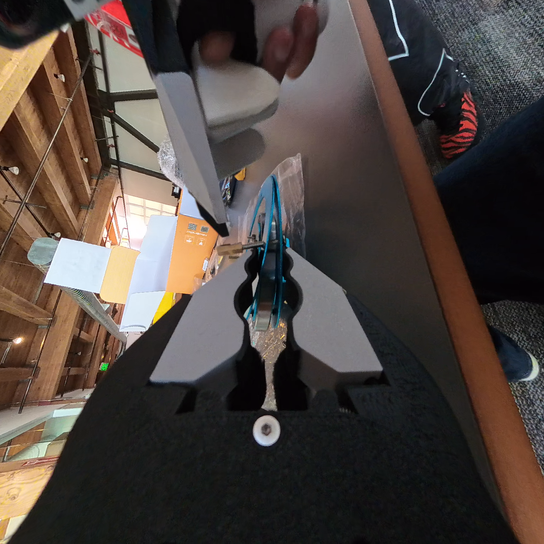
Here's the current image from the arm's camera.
Behind the surface at <386, 372>, at a greater camera distance, sits the surface at <175, 72>, by 1.2 inches.
